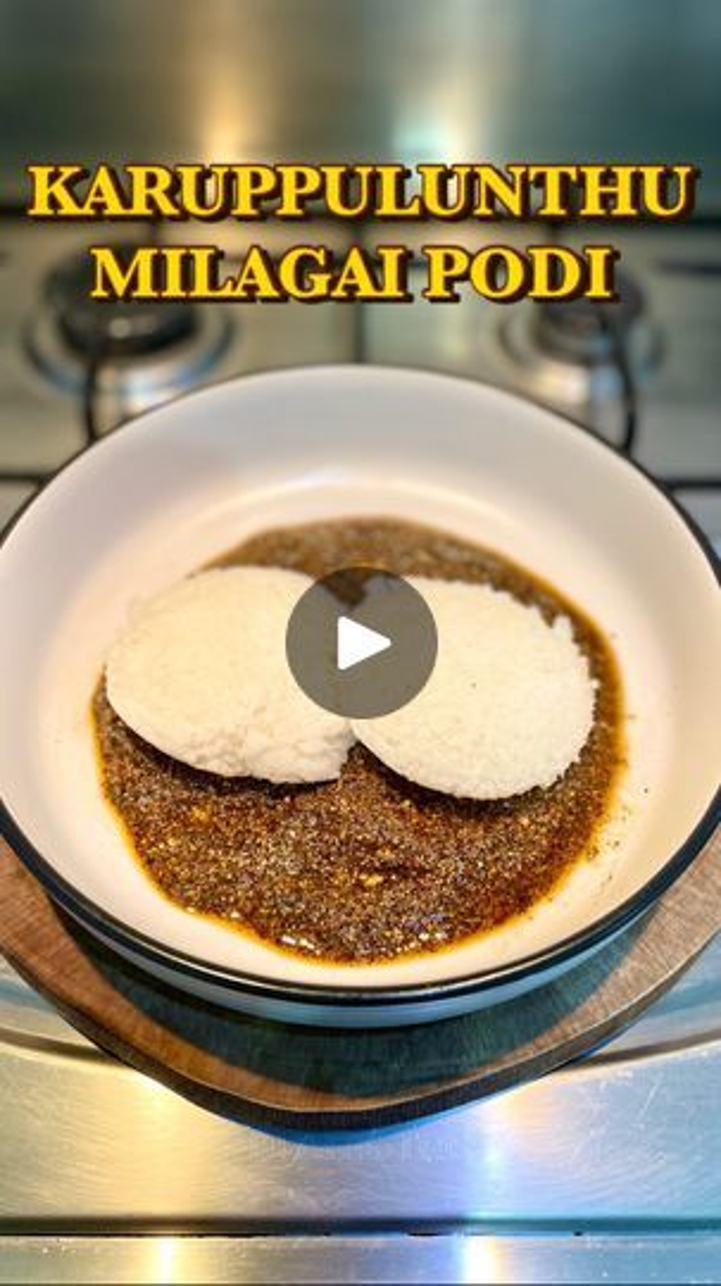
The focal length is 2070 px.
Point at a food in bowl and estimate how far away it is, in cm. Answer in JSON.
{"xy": [370, 810], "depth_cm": 58.0}
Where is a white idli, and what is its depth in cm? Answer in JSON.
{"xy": [224, 679], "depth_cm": 58.8}
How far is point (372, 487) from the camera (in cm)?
68.5
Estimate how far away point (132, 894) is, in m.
0.569
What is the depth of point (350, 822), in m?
0.578
